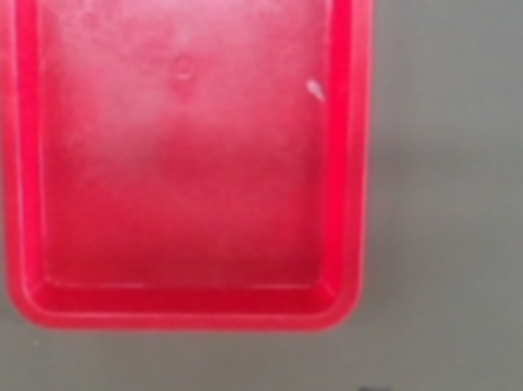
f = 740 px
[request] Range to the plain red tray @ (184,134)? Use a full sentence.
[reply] From where the picture was taken, the plain red tray @ (184,134) is about 55.5 cm away.
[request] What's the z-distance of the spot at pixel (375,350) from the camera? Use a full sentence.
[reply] The z-distance from the camera to the spot at pixel (375,350) is 60.6 cm.
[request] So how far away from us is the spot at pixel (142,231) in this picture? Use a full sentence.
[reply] The scene depth at the spot at pixel (142,231) is 57.0 cm.
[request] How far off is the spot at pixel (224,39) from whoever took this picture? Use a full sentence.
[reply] Measured from the camera, the spot at pixel (224,39) is 54.1 cm away.
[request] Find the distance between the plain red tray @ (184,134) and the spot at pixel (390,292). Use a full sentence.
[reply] The plain red tray @ (184,134) and the spot at pixel (390,292) sit about 20.4 cm from each other.
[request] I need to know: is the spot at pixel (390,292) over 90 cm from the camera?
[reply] No.
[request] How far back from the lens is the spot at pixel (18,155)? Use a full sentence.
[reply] The picture puts the spot at pixel (18,155) at a depth of 52.2 cm.
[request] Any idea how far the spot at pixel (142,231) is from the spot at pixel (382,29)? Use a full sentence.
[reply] Measured point to point, the spot at pixel (142,231) and the spot at pixel (382,29) are 23.7 cm apart.
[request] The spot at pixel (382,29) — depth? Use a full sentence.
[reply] The spot at pixel (382,29) is at a depth of 54.8 cm.
